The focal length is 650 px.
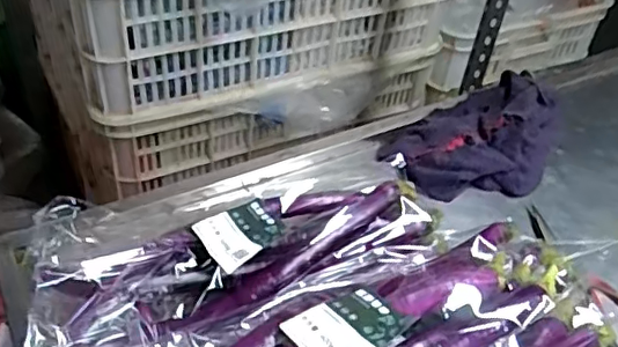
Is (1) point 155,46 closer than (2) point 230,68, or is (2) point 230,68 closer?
(1) point 155,46

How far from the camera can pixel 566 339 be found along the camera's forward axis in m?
0.513

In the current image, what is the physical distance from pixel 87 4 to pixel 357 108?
453 millimetres

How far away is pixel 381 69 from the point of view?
3.605ft

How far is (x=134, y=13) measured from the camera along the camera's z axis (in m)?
0.833

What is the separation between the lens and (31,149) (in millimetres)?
1608

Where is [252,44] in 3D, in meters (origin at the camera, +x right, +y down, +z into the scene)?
(-0.083, -0.191, 0.961)

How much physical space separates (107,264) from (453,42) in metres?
0.879

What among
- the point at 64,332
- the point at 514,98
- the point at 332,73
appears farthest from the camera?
the point at 332,73

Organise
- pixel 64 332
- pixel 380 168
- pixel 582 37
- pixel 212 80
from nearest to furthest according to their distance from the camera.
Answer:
pixel 64 332, pixel 380 168, pixel 212 80, pixel 582 37

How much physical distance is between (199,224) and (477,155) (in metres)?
0.353

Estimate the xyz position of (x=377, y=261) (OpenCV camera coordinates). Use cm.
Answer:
(6.6, 8.5, 62.3)

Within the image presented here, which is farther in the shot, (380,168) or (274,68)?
(274,68)

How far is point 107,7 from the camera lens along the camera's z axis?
815 millimetres

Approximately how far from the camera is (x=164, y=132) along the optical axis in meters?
0.986

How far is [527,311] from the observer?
0.461 metres

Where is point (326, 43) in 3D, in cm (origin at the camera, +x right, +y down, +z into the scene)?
(2.9, -21.0, 104.5)

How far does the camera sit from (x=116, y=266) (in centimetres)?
54.6

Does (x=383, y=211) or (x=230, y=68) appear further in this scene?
(x=230, y=68)

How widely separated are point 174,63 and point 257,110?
0.159m

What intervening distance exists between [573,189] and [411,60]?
0.440 meters

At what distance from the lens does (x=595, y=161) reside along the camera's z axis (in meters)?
0.822

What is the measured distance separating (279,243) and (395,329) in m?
0.194
